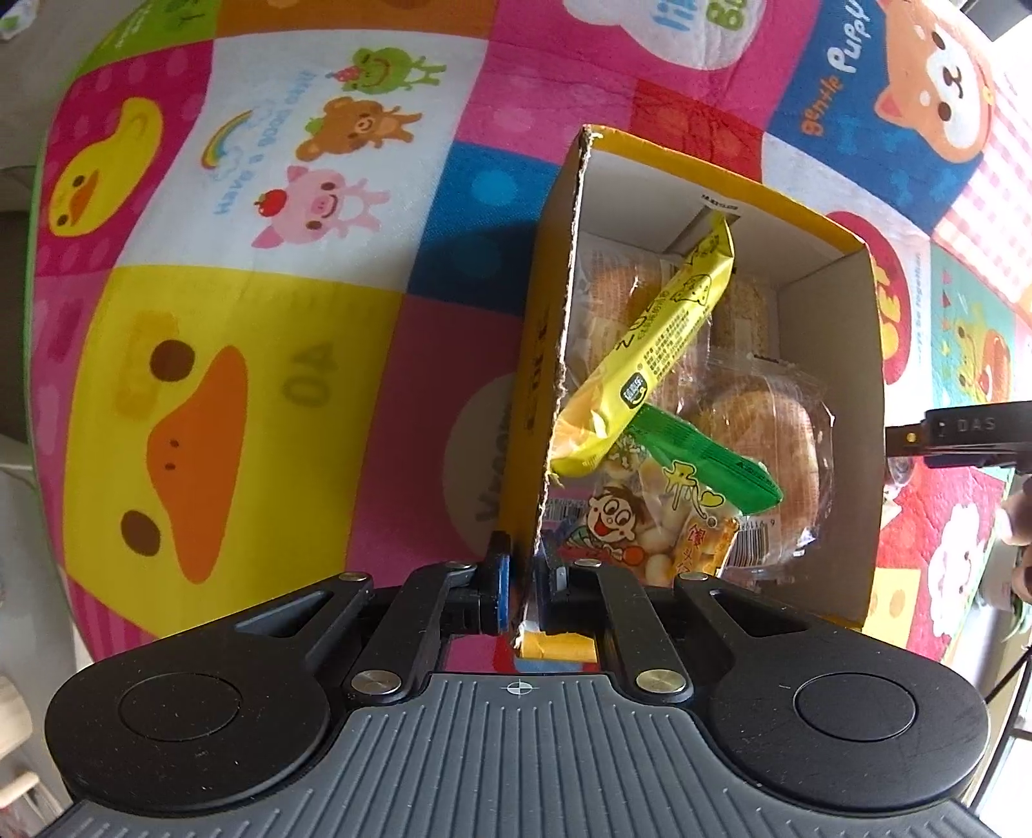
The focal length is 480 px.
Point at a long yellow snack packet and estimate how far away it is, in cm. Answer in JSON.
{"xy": [596, 414], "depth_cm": 16.2}
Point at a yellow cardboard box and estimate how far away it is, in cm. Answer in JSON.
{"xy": [629, 190], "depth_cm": 19.0}
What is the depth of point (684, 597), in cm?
8.4
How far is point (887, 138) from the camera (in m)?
0.235
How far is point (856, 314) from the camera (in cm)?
19.1
